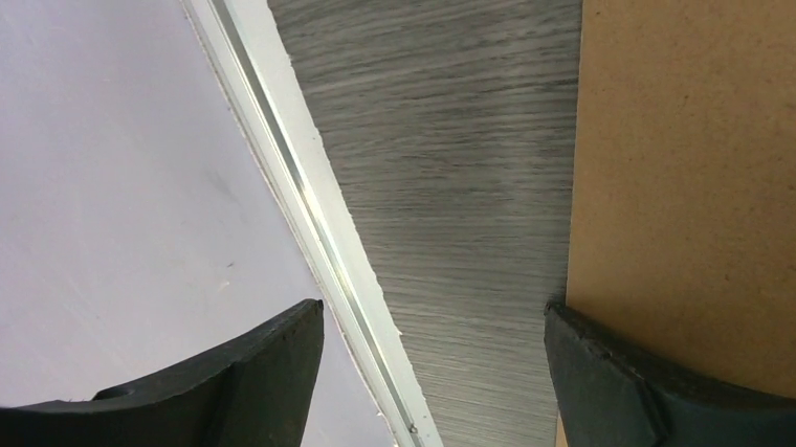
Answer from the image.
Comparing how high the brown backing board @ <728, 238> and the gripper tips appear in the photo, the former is higher.
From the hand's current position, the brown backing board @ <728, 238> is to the right.
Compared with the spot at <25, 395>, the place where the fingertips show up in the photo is higher.
